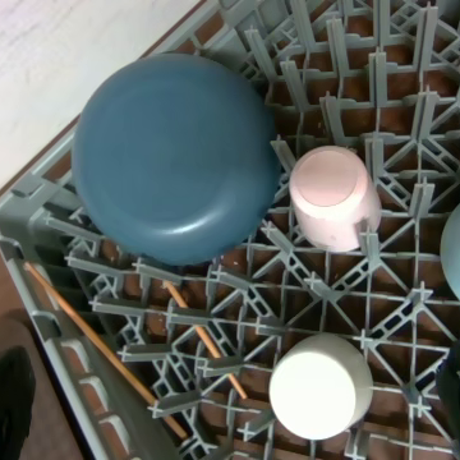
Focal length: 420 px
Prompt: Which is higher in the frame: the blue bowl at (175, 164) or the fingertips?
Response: The blue bowl at (175, 164)

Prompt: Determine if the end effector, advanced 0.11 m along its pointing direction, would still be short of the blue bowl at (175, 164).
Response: Yes

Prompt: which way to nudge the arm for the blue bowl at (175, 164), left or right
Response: left

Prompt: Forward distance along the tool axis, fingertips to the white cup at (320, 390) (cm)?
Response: 13.2

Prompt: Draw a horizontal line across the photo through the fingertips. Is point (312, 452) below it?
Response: Yes

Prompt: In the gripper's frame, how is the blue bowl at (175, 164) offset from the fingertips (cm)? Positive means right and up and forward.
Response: (-4.8, -2.6, 27.1)

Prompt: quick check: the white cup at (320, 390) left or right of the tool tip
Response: right

